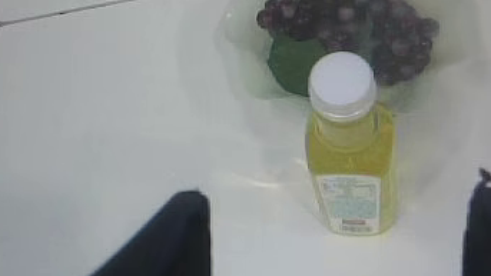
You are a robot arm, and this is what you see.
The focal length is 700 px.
[request] Give me the side offset to the bottle, measured from the fingertips. (in centimeters) Digits only. Count right as positive.
[reply] 1.3
[request] Estimate how much forward motion is left before the fingertips come level with the bottle. (in centimeters) Digits only.
[reply] 30.3
